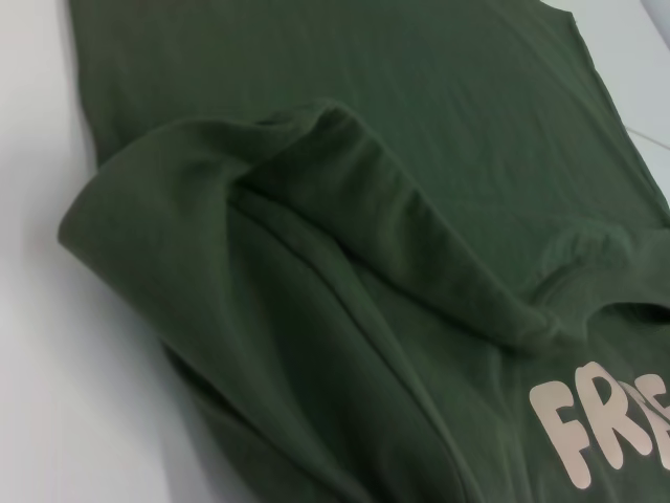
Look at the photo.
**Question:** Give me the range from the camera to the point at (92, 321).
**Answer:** 18.7 cm

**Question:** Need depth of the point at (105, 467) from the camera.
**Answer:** 16.9 cm

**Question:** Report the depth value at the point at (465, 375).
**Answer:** 27.4 cm

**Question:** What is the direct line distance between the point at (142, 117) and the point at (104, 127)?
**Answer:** 1.7 cm

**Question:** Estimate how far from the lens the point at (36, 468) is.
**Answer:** 15.9 cm

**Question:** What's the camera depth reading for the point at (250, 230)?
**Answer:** 22.9 cm

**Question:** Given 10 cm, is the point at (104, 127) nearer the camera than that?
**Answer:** No

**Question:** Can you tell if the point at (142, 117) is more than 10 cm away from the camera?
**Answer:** Yes

